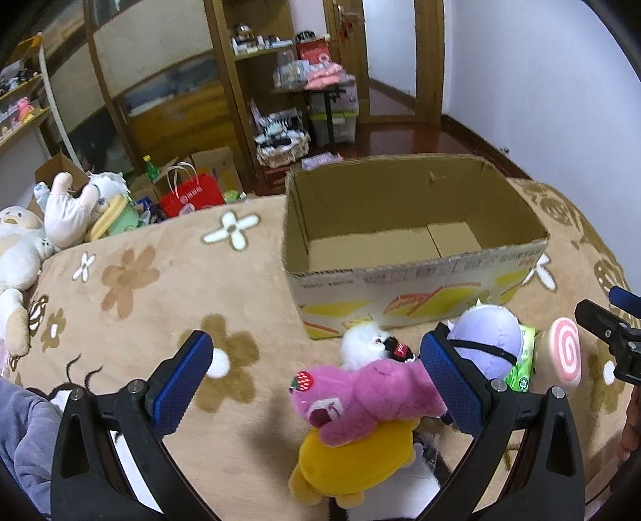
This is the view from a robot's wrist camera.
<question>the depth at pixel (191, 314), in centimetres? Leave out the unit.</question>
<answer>28.0</answer>
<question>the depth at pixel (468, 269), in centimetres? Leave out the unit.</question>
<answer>16.5</answer>
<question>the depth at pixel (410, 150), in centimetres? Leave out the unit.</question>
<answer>140.7</answer>
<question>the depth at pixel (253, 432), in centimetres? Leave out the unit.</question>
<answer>18.5</answer>
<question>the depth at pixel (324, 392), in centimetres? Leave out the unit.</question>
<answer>15.5</answer>
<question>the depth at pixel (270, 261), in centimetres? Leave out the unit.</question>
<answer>31.7</answer>
